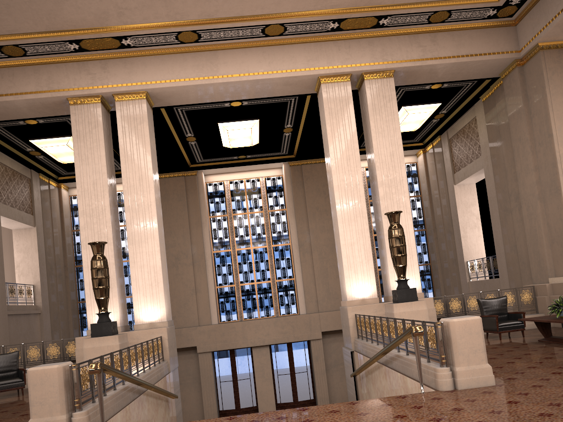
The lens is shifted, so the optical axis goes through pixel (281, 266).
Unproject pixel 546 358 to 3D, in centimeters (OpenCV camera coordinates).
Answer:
(383, 133, 700)

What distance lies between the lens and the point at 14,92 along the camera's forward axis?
35.4ft

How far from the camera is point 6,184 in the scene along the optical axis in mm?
14000

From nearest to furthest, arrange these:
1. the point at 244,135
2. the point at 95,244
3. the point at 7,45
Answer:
the point at 95,244 < the point at 7,45 < the point at 244,135

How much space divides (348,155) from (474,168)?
18.3 ft

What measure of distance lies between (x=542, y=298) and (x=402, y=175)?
4.26 metres

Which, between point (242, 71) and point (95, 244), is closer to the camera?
point (95, 244)

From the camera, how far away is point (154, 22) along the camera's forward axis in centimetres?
1011

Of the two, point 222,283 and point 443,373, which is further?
point 222,283

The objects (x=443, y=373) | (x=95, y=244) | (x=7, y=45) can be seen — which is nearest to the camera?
(x=443, y=373)

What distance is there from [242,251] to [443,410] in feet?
46.1

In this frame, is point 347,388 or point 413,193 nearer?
point 347,388

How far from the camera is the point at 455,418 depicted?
4.44 metres

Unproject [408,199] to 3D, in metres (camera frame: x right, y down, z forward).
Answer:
(2.93, -1.55, 11.21)

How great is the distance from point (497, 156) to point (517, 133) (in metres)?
1.39

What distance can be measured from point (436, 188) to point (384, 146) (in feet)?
23.2

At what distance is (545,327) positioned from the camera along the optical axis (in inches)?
349

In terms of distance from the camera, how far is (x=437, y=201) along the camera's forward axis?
17598 millimetres

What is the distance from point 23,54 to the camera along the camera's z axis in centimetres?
1059

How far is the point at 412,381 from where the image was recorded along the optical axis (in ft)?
21.4

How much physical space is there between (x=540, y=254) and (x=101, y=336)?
9937 mm

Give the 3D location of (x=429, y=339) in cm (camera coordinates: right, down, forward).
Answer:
(186, 91, 609)

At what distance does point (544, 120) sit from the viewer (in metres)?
11.0
